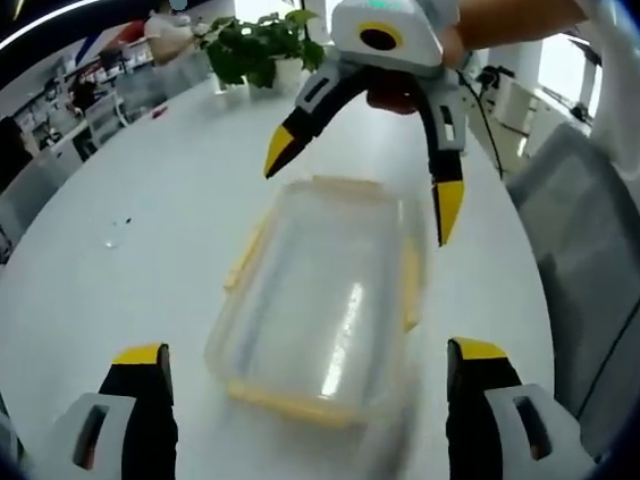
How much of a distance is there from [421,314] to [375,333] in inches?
1.87

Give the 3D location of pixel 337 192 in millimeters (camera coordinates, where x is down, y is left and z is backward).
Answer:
(-62, -23, -311)

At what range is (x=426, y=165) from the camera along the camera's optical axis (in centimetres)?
35.3

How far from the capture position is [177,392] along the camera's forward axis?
0.153m

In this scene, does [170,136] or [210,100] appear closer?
[170,136]

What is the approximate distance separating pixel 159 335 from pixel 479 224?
395 millimetres

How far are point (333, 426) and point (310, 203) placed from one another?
244 millimetres

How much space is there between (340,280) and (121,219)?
36.3 cm

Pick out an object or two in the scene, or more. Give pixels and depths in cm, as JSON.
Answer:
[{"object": "food container", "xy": [326, 289], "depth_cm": 22.2}, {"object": "white bench", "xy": [132, 267], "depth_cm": 23.9}, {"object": "potted plant", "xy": [252, 47], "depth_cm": 45.8}]

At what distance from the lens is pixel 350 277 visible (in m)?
0.229

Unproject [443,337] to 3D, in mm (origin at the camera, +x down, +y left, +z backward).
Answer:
(88, -111, -184)

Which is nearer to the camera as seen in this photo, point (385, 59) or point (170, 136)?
point (385, 59)

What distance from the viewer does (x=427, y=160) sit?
36.4 centimetres

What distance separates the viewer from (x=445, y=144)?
14.4 cm

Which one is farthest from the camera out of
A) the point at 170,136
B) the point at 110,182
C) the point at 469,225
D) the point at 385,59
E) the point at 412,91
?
the point at 170,136

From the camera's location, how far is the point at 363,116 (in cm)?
48.5

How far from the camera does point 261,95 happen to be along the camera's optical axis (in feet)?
2.079

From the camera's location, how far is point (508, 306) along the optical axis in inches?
7.57
